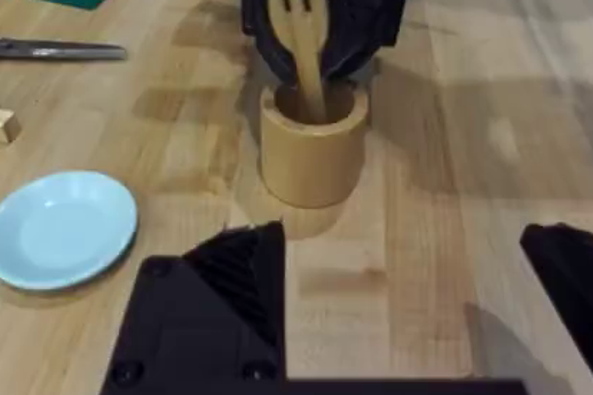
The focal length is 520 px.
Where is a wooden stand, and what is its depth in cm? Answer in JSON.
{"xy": [311, 153], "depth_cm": 27.1}
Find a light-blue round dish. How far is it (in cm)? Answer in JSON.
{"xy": [59, 229], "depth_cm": 28.3}
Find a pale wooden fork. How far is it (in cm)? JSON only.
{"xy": [298, 25], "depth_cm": 24.1}
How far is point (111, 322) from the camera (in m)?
0.25
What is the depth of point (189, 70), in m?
0.39
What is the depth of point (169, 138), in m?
0.34
